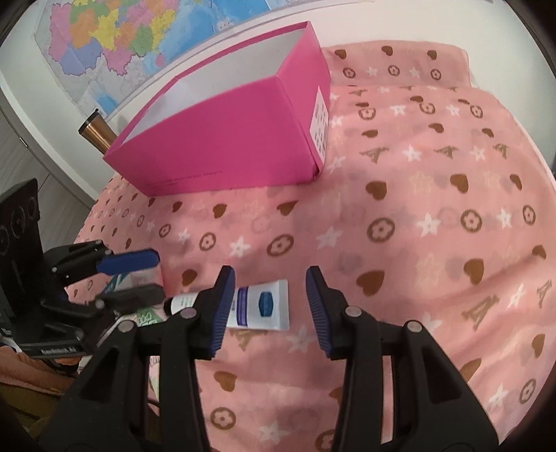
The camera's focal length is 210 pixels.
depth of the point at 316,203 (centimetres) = 17.2
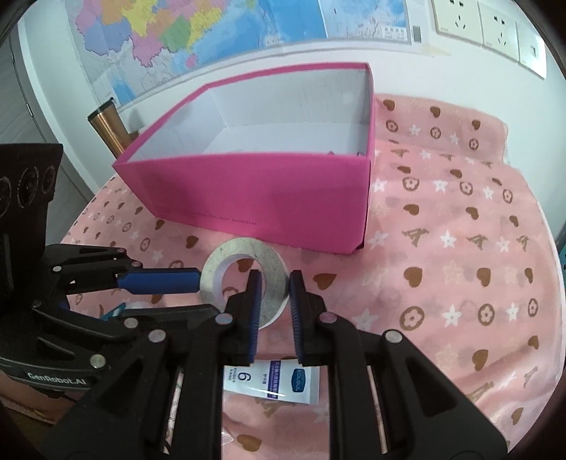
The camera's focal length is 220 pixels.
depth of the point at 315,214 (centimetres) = 15.2
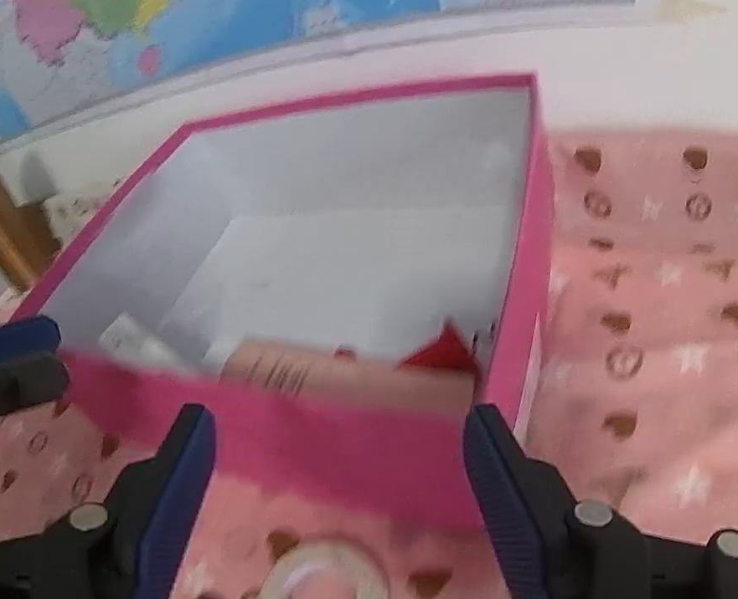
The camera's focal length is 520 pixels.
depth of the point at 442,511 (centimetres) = 20.3
